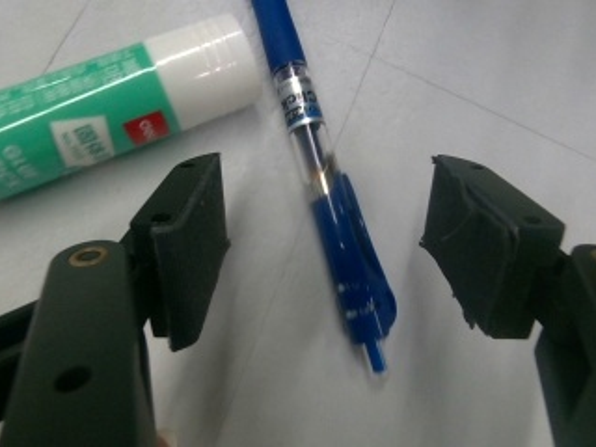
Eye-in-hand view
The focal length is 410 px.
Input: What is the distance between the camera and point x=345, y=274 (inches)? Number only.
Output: 4.5
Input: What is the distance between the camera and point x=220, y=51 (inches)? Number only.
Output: 4.2
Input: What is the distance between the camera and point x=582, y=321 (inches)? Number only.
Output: 2.6
